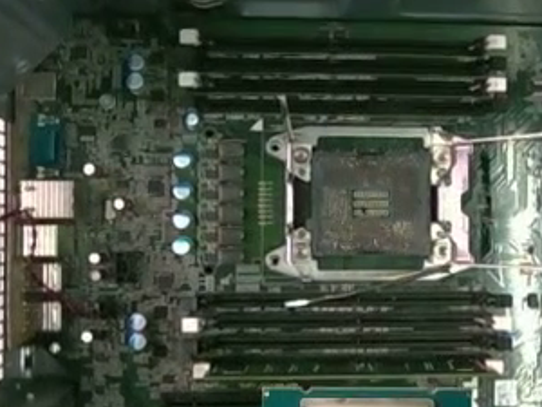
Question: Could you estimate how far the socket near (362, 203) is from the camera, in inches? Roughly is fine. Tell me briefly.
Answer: 14 inches or so.

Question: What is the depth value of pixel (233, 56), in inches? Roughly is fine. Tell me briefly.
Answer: Roughly 14 inches from the viewpoint.

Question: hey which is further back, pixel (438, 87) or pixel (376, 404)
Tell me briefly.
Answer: My answer is pixel (438, 87).

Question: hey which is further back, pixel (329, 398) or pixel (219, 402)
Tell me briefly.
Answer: Pixel (219, 402) is the more distant one.

